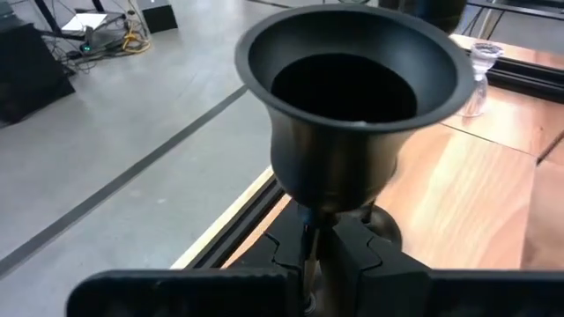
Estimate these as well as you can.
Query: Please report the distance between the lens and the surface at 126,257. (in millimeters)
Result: About 1163 millimeters
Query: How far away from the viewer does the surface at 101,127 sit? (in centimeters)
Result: About 176.2 centimeters
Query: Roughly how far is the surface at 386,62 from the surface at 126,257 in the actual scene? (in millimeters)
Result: About 1348 millimeters
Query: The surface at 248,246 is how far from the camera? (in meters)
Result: About 0.238 meters
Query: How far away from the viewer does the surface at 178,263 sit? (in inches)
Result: About 10.4 inches
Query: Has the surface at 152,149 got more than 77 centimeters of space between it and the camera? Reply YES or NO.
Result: YES
